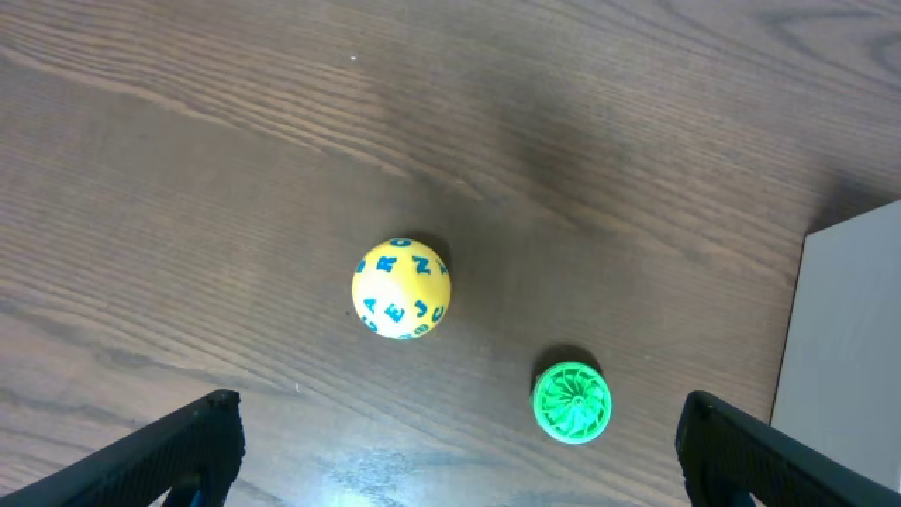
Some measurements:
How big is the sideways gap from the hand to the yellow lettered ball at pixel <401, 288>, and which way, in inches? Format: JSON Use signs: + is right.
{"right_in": -1.2}

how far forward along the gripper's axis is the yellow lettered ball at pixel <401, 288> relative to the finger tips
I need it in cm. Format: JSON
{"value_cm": 17.1}

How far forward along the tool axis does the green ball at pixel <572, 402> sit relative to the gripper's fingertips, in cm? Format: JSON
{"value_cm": 15.5}

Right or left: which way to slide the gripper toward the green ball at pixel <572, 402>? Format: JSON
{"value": "right"}

